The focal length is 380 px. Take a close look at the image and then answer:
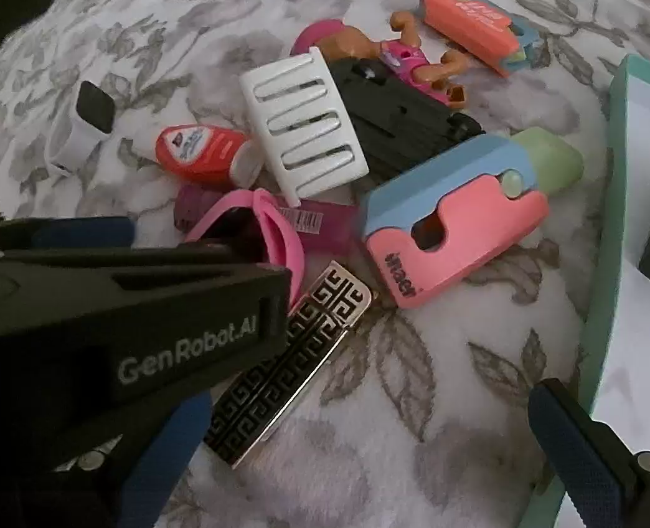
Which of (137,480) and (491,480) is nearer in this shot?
(137,480)

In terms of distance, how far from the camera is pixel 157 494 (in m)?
0.070

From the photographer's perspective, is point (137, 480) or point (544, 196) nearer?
point (137, 480)

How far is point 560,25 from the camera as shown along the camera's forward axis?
0.176 meters

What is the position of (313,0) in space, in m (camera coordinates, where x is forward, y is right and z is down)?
(0.213, -0.013, -0.176)

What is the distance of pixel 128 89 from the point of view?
0.213m

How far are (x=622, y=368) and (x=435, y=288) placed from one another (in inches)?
3.30

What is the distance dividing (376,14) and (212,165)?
0.144 metres

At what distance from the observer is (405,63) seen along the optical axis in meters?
0.146

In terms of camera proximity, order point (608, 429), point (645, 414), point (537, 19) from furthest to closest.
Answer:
point (537, 19) → point (645, 414) → point (608, 429)

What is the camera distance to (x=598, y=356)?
0.310 feet

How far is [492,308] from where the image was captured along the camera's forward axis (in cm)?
13.1

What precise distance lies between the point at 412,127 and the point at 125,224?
12.9 centimetres

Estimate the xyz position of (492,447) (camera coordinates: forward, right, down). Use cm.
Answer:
(11.4, 5.7, 6.5)

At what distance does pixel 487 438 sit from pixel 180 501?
121 mm

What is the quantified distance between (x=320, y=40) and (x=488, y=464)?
0.181 metres

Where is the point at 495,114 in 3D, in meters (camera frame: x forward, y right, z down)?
(0.159, 0.080, -0.072)

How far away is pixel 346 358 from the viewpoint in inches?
5.31

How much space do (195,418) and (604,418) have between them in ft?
0.457

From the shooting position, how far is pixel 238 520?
119mm

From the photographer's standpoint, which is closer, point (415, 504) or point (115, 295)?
point (115, 295)

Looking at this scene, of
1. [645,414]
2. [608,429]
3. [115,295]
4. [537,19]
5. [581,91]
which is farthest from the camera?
[537,19]

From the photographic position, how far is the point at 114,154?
0.632 feet
